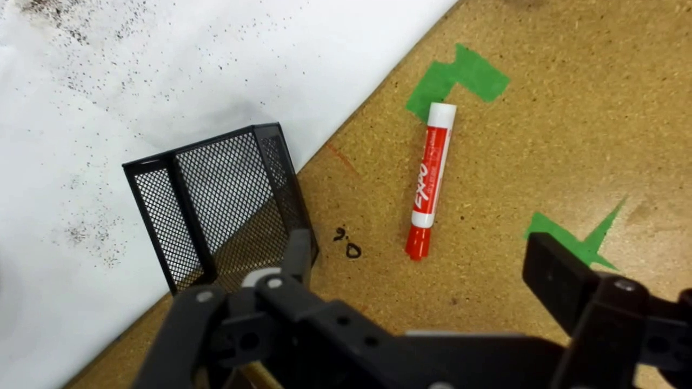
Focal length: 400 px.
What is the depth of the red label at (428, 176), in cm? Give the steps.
Actual span ≈ 6.2 cm
Endpoints: (422, 212), (438, 127)
Apparent span = √((438 - 422)² + (212 - 127)²) = 86 px
Depth = focal length × actual span / apparent span = 400 × 6.2 / 86 = 28.8 cm
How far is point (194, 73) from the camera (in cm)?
30.3
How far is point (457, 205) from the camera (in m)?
0.305
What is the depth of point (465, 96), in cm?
28.7
